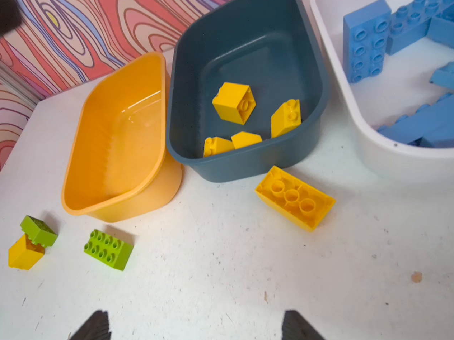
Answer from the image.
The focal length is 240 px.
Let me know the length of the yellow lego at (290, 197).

6.2 cm

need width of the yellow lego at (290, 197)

3.5 cm

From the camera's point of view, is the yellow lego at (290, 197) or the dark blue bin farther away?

the dark blue bin

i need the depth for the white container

24.1 cm

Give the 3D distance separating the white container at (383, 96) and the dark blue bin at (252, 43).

19.9 cm

